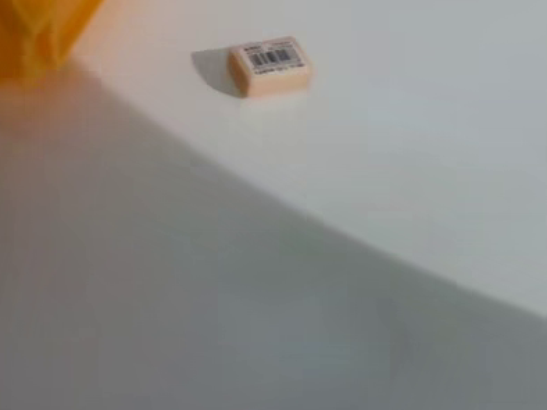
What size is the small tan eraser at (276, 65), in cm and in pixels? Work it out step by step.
Actual span ≈ 3.4 cm
Endpoints: (230, 74), (308, 60)
Span in the image = √((308 − 230)² + (74 − 60)²) = 79 px
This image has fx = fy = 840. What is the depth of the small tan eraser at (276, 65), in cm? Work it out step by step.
Distance = focal length × actual span / span in the image = 840 × 3.4 / 79 = 36.2 cm
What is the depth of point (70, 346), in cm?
28.2
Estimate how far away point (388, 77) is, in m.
0.391
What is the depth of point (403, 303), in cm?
32.1
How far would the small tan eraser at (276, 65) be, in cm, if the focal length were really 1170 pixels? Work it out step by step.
Distance = focal length × actual span / span in the image = 1170 × 3.4 / 79 = 50.4 cm
